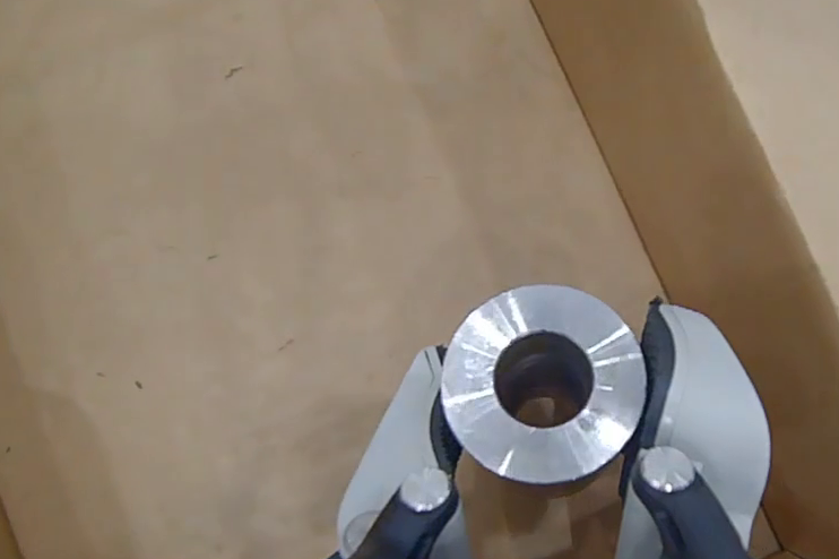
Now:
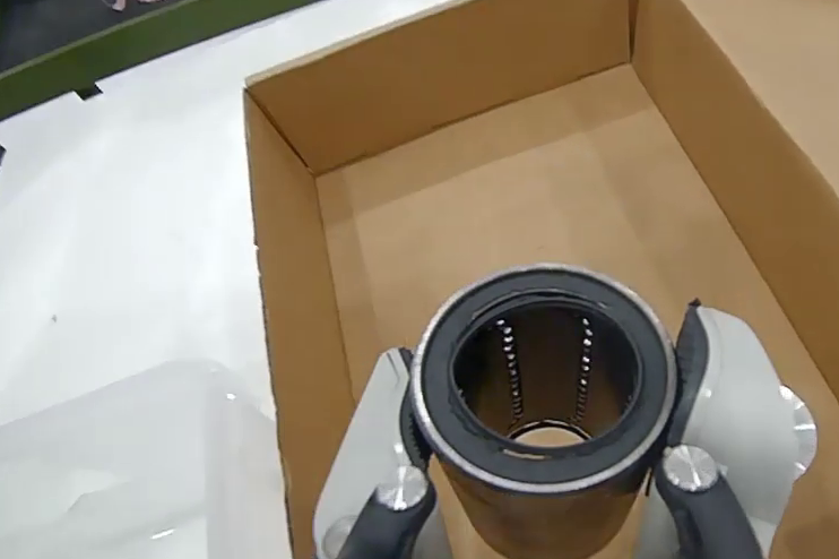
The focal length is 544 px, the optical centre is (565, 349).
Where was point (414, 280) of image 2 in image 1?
[28, 131]
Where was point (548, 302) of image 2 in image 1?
moved
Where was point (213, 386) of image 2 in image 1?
out of view
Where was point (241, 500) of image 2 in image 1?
out of view
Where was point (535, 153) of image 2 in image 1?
out of view
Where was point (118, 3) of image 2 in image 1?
out of view
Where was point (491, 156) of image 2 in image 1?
out of view
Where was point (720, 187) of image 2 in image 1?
out of view
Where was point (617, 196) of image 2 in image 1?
out of view
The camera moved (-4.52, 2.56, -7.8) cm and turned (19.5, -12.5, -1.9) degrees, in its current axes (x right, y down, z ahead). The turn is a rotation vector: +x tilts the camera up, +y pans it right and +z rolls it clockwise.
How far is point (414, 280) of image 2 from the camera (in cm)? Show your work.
Same point in image 1: (28, 131)
Lens distortion: too large to triangulate
Depth ≈ 27.9 cm
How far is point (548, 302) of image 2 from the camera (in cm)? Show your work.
Same point in image 1: it moved, so can't triangulate
Depth ≈ 11.4 cm
